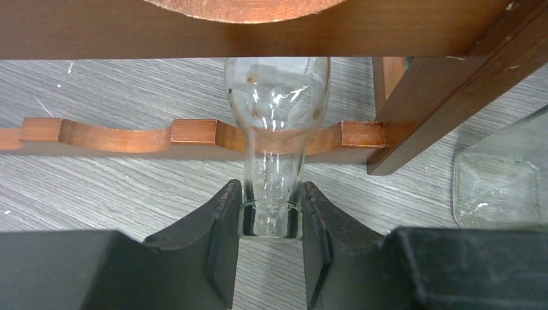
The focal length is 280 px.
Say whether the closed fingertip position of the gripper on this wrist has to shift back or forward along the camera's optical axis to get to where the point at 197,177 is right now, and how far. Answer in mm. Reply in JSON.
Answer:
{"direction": "forward", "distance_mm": 43}

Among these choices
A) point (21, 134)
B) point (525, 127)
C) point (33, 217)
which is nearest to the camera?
point (525, 127)

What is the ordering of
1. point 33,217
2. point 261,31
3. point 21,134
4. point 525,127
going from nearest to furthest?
point 261,31 < point 525,127 < point 21,134 < point 33,217

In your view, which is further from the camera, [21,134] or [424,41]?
[21,134]

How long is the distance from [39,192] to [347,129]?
0.713ft

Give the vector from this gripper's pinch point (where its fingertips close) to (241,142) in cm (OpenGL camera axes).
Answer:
(-1.7, 2.7, -2.1)

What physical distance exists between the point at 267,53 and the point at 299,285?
0.14 metres

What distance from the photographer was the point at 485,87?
0.08 meters

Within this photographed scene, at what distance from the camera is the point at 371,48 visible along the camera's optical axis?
75 millimetres

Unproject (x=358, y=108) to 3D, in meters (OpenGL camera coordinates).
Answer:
(0.060, 0.035, -0.199)

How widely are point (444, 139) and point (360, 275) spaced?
6.85 inches

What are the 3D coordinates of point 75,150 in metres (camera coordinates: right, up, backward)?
(-0.132, 0.004, -0.183)

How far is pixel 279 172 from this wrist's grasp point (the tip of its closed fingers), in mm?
21

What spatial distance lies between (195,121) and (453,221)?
16.8 centimetres

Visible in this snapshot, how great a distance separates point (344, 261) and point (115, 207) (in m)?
0.18

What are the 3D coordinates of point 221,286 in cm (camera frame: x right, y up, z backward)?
(-1.7, -4.3, -9.2)

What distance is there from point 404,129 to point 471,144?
9.9 cm

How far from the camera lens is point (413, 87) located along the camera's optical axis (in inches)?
4.35

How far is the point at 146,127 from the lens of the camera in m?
0.21

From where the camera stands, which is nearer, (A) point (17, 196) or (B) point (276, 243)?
(B) point (276, 243)

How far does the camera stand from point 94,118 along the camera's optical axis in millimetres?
214

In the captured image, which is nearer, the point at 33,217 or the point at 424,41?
the point at 424,41

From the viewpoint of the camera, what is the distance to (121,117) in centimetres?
21.2

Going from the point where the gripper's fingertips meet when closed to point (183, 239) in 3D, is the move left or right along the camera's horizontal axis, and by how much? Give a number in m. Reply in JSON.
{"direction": "left", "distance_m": 0.022}

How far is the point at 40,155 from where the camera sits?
8.15 inches

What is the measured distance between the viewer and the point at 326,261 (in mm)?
70

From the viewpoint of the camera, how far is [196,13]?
0.07 metres
